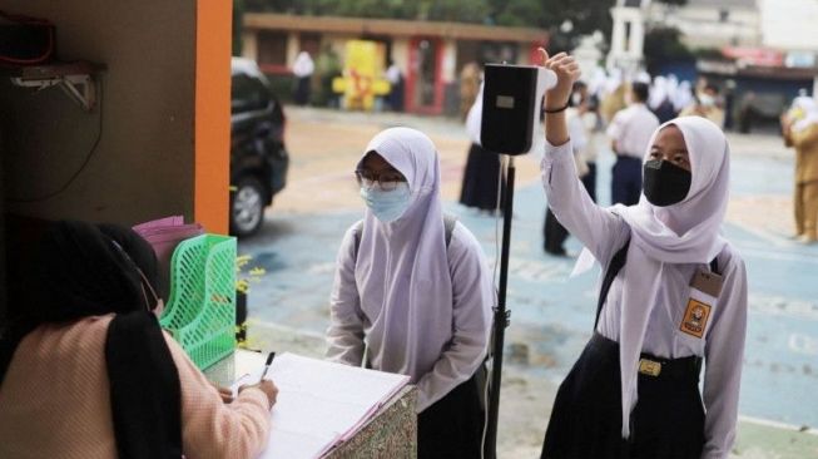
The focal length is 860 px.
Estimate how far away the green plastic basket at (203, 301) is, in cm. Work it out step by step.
Opposite edges: (205, 233), (203, 370)
Physical span ~ 35.8 cm
Span in pixels = sqrt((205 - 203)**2 + (370 - 233)**2) = 137 px
Distance from the camera = focal length * physical span / span in pixels = 860 * 35.8 / 137 = 224.7 cm
